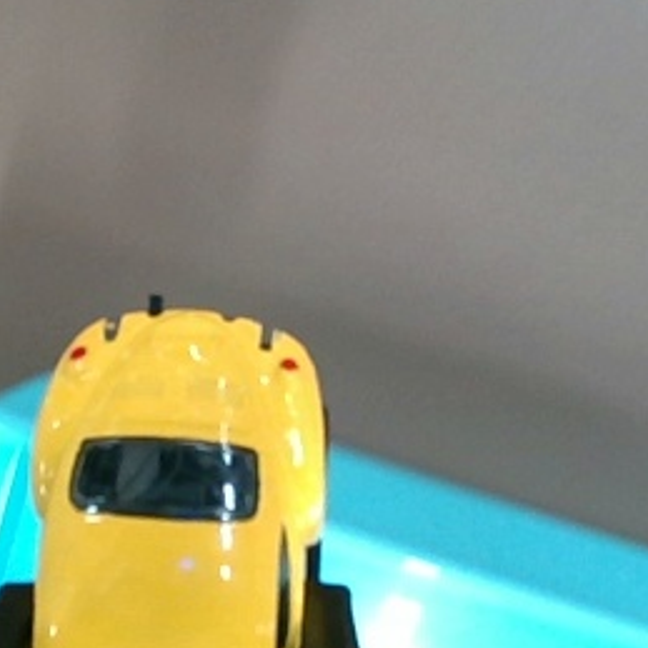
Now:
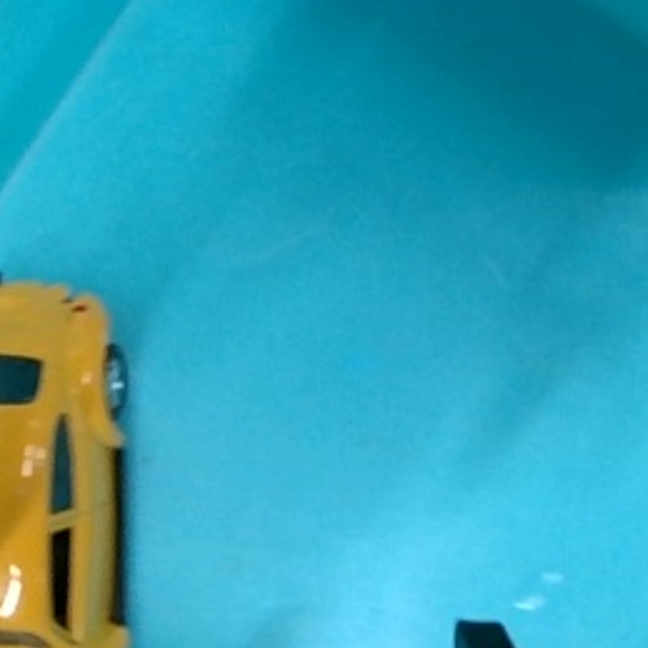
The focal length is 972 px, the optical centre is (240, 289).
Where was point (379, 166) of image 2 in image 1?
hidden
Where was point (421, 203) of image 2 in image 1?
hidden
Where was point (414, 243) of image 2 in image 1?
hidden
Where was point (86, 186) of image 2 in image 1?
hidden
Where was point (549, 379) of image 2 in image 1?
hidden
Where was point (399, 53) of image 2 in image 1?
hidden
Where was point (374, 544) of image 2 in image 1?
out of view
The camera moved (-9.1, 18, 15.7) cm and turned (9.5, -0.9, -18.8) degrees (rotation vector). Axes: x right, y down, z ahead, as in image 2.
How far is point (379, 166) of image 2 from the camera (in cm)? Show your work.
Same point in image 1: hidden, so can't triangulate
Depth by eye ≈ 21.1 cm
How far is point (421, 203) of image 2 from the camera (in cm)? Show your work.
Same point in image 1: hidden, so can't triangulate
Depth by eye ≈ 20.9 cm
